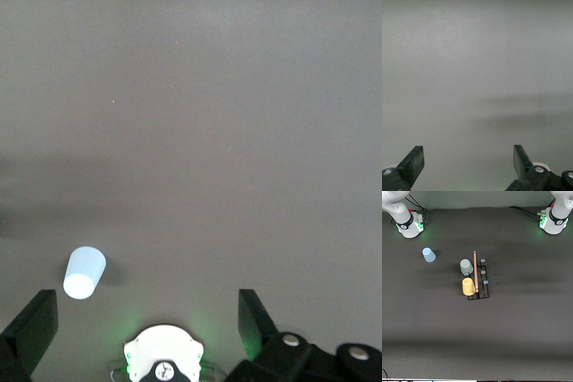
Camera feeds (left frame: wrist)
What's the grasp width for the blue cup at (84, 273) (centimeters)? About 6.7 centimeters.
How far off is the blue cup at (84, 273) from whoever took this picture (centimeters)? About 57.0 centimeters.
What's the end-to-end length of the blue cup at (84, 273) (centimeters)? About 10.7 centimeters.
